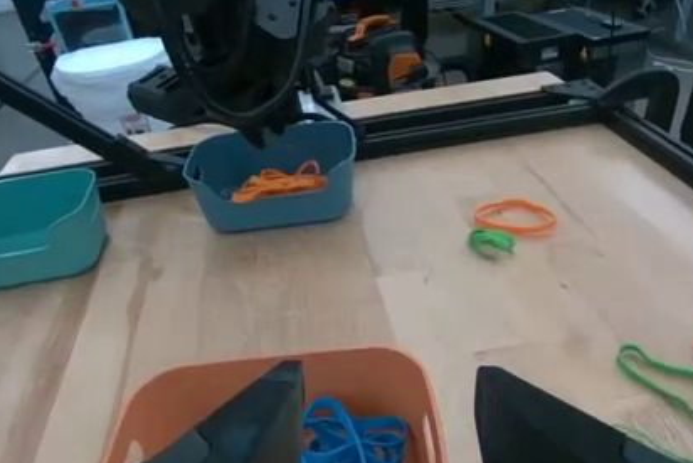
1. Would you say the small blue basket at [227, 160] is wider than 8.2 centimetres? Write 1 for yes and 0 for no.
1
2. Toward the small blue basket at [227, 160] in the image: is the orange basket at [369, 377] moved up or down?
up
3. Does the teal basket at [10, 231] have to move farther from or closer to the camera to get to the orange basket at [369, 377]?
closer
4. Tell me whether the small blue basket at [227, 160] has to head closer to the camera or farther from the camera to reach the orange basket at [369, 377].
closer
